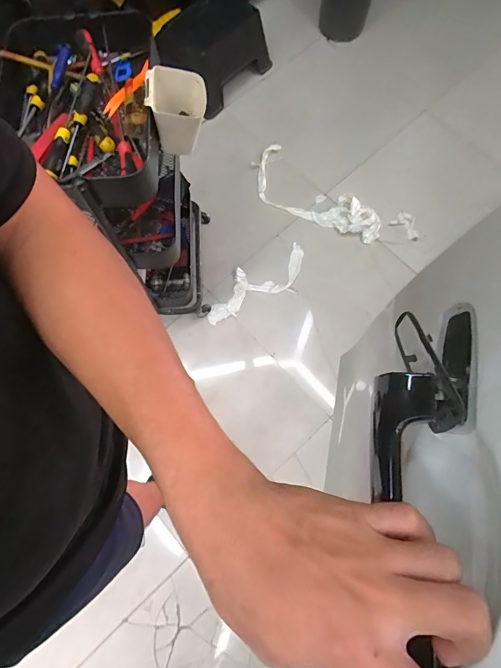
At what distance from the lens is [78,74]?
0.84 m

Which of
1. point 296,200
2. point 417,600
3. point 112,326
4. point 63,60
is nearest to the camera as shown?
point 417,600

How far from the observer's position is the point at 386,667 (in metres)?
0.20

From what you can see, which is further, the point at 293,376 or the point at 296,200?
the point at 296,200

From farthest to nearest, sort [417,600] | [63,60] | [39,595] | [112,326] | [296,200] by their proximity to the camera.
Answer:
[296,200], [63,60], [39,595], [112,326], [417,600]

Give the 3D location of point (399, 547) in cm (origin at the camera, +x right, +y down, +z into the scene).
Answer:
(7.8, 11.1, 21.9)

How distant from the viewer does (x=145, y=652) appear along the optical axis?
1.17 meters

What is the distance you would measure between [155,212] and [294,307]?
0.59 meters

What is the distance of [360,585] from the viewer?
0.21 metres

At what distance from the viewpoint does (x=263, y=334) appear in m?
1.45

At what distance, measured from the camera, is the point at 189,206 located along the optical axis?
1.41 metres

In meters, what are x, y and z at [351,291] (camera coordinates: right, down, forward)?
(0.368, -0.158, 1.484)

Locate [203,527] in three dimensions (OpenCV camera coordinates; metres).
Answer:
(-0.026, 0.104, 0.221)

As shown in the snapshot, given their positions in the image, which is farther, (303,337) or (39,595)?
(303,337)

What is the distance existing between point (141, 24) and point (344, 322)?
41.24 inches

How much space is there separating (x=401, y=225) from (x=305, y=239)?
37.0 centimetres

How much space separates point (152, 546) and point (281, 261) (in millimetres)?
1058

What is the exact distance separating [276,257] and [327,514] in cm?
135.3

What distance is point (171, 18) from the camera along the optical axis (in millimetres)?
1678

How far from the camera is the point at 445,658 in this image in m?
0.21

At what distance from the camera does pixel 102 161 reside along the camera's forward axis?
797mm

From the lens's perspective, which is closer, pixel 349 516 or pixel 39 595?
pixel 349 516

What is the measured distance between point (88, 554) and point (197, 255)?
1.16 metres
